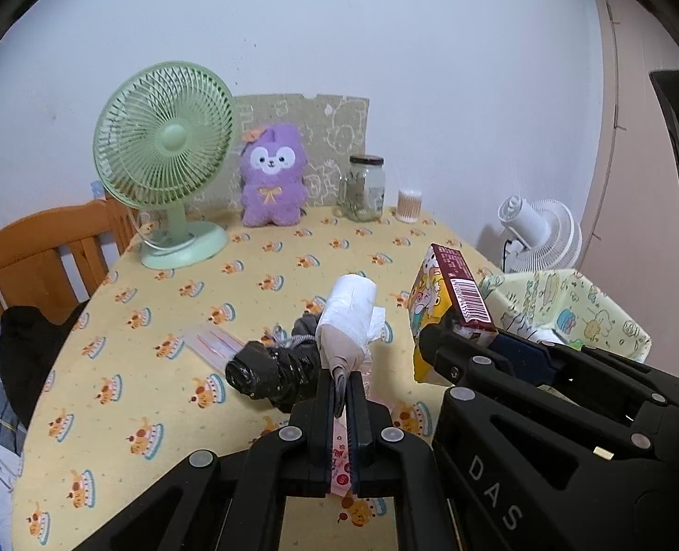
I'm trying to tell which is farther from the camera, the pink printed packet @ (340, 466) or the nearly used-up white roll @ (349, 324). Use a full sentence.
Between the pink printed packet @ (340, 466) and the nearly used-up white roll @ (349, 324), the more distant from the lens is the pink printed packet.
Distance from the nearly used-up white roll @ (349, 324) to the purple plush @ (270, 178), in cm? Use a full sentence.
From the purple plush @ (270, 178) to the nearly used-up white roll @ (349, 324) it is 46.9 centimeters.
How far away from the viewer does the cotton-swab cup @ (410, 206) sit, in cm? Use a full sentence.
From the lens, the cotton-swab cup @ (410, 206) is about 61.9 centimeters away.
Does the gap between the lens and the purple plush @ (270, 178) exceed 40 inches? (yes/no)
No.
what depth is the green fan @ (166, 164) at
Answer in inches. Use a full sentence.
The green fan @ (166, 164) appears at a camera distance of 12.1 inches.
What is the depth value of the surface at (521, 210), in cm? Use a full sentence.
Looking through the camera, the surface at (521, 210) is about 64.5 centimeters away.
